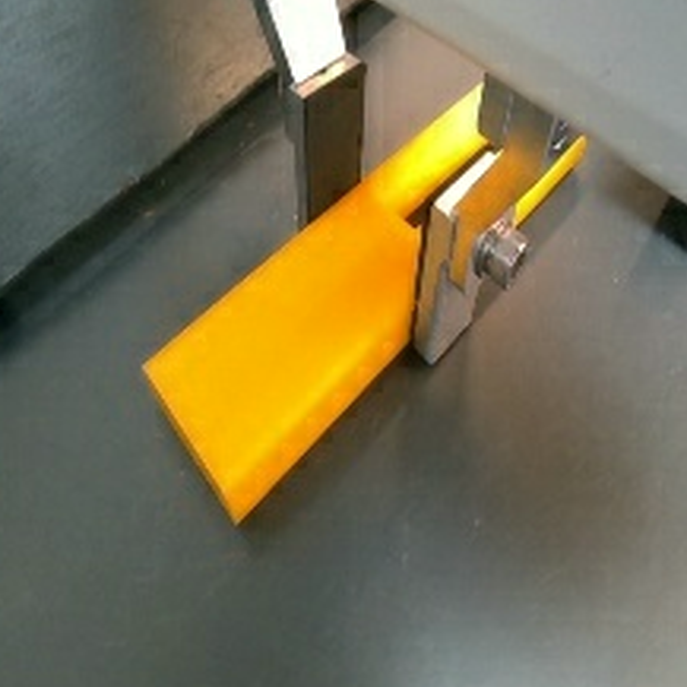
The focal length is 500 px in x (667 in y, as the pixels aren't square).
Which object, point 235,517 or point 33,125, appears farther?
point 33,125

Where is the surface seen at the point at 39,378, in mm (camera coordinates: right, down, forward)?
(-85, 7, 139)

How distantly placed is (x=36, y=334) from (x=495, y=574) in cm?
13.7

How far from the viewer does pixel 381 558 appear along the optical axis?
0.114 m

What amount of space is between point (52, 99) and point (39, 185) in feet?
0.067

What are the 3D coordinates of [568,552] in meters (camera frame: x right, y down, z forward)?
(0.053, 0.037, 0.114)

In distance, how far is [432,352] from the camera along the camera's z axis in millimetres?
133

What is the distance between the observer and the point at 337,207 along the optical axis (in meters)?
0.145

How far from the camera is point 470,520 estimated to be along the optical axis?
0.387ft

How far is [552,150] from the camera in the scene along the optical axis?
0.097 m

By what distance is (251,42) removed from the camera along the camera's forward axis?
0.187 meters

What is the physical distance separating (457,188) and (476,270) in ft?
0.050

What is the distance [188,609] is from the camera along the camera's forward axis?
0.109 meters

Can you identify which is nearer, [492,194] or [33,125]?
[492,194]

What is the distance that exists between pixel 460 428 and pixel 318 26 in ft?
0.280

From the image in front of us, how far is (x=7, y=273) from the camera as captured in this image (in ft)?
0.468

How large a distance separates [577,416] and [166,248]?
0.130 meters

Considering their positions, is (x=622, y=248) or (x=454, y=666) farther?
(x=622, y=248)

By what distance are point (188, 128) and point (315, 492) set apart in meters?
0.108

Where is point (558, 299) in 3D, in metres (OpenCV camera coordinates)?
(0.066, -0.010, 0.150)

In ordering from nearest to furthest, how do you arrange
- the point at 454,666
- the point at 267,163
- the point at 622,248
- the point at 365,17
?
the point at 454,666 → the point at 622,248 → the point at 267,163 → the point at 365,17

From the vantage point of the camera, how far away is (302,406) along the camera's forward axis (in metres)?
0.114

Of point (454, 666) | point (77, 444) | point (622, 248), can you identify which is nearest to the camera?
point (454, 666)
